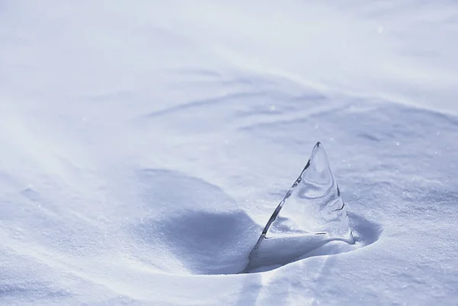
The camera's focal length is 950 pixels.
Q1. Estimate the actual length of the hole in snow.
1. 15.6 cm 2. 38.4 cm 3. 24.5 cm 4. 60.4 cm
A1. 3

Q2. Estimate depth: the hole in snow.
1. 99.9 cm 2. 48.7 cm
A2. 1

